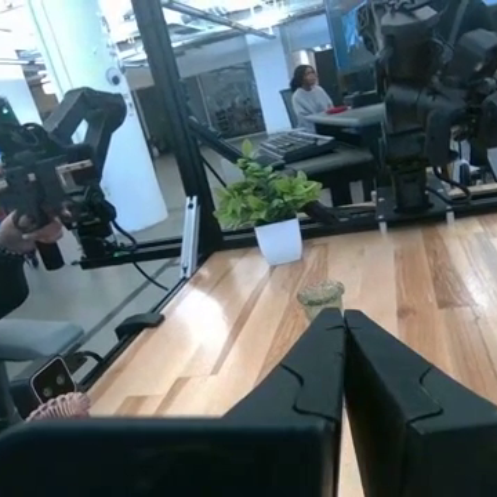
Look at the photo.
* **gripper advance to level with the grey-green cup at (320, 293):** 8.9 inches.
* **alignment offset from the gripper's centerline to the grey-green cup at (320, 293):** Right 0.2 inches and down 4.0 inches.
